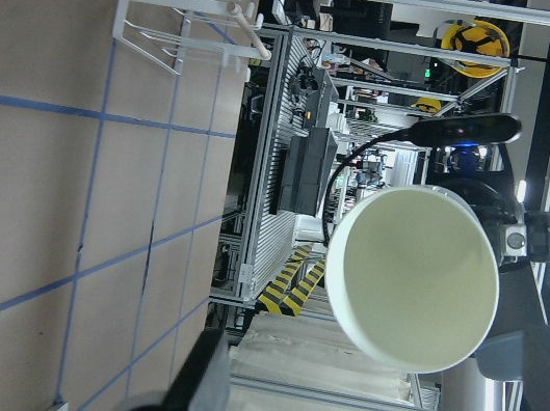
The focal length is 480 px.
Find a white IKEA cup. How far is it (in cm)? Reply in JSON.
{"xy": [412, 276], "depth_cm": 25.8}
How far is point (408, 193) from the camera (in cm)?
24.7
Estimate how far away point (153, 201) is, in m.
0.928
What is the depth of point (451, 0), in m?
1.388
